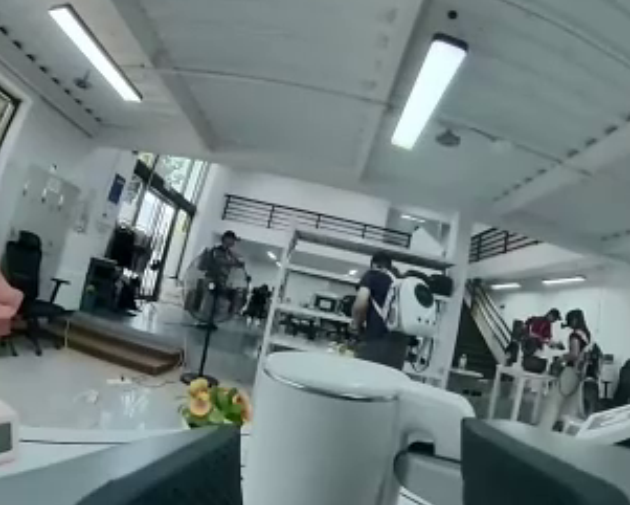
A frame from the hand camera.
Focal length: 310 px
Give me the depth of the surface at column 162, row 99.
3190 millimeters, roughly.

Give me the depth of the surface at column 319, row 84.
2520 millimeters, roughly.

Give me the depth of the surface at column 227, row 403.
457 millimeters, roughly.

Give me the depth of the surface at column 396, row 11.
1634 millimeters, roughly.

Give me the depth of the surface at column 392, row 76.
1988 millimeters, roughly.

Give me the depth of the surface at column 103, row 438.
454 millimeters, roughly.

